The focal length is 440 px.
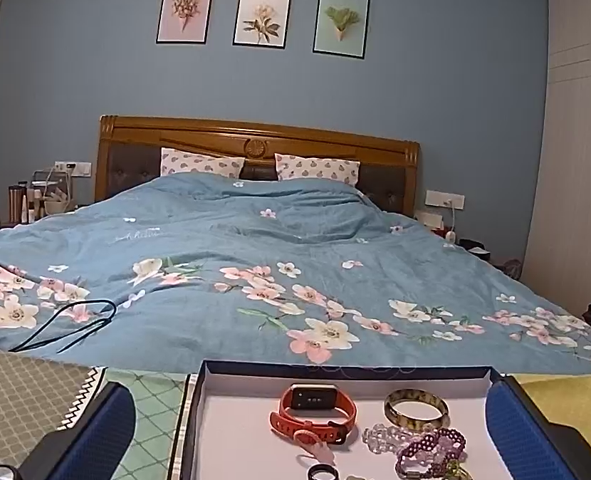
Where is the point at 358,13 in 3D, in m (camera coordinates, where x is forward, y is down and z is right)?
(2.288, -1.314, 0.354)

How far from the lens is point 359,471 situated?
11.52 inches

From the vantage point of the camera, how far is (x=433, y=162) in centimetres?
247.6

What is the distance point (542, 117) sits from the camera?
2.45m

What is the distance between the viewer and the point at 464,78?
7.829ft

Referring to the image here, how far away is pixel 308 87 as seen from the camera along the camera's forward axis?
7.744ft

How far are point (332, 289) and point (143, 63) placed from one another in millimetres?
1949

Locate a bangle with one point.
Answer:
(416, 410)

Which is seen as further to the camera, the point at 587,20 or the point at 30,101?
the point at 30,101

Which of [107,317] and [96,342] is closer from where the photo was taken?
[96,342]

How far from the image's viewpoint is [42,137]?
91.10 inches

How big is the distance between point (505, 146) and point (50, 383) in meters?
2.72

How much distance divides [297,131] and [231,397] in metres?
2.09

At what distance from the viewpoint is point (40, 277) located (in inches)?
35.64

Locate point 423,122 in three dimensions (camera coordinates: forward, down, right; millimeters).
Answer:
(2428, -694, 741)

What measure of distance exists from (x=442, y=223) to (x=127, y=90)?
2016 mm

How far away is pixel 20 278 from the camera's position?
87.6 cm

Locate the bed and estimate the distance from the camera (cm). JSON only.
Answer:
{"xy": [199, 257], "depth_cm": 97.9}

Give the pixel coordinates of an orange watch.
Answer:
(314, 414)

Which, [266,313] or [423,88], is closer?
[266,313]
